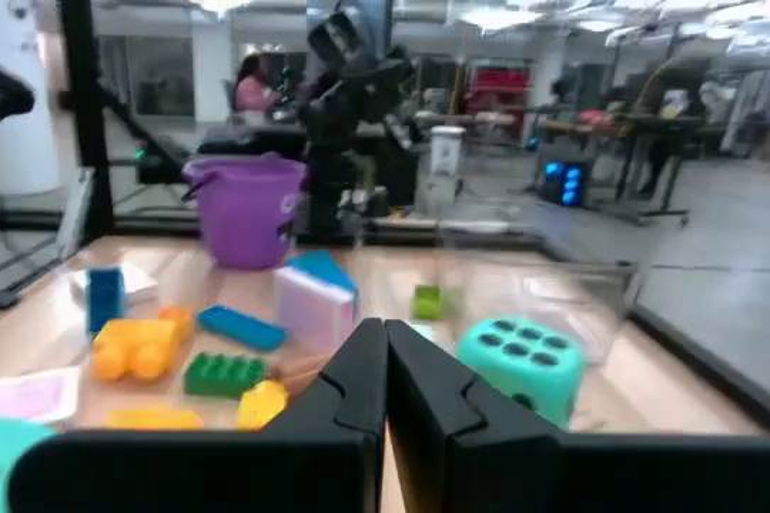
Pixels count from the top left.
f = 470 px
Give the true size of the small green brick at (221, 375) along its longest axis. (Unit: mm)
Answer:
Somewhere around 64 millimeters.
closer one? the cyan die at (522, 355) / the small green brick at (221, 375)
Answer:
I'd say the cyan die.
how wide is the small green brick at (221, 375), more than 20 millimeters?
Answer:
Yes
